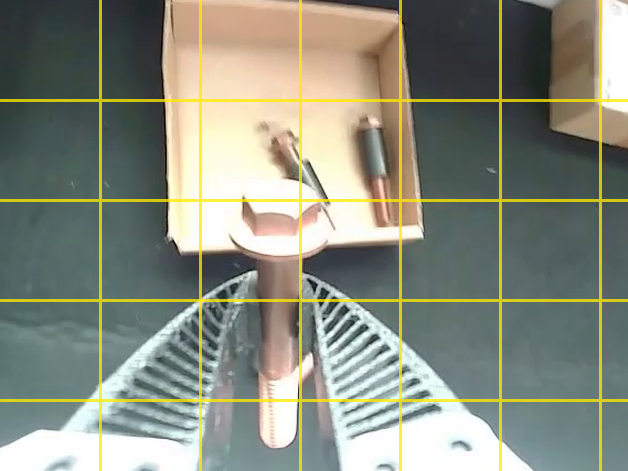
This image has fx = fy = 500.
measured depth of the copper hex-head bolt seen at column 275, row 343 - 13.5 cm
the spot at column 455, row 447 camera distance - 7.8 cm
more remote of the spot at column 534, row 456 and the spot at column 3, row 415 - the spot at column 534, row 456
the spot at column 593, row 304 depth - 37.9 cm
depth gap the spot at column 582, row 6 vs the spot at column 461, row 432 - 29.9 cm
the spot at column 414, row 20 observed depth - 36.7 cm
